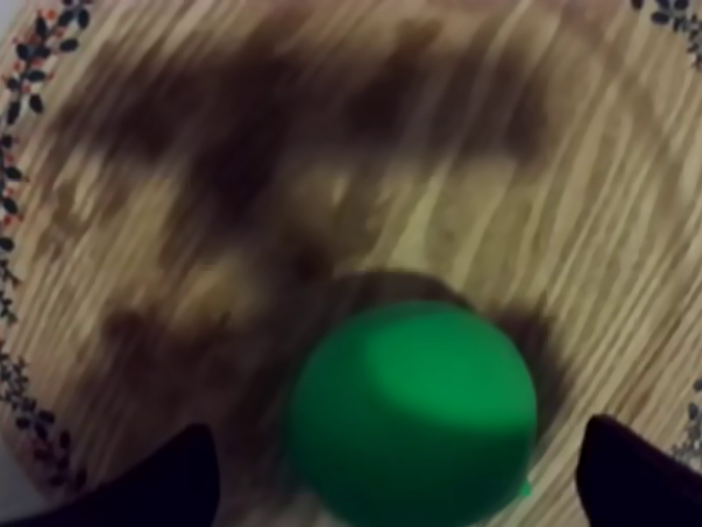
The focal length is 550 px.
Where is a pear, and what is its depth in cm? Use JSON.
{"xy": [414, 407], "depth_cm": 13.4}
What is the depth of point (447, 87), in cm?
16.8
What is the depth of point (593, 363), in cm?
17.9
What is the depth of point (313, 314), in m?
0.175
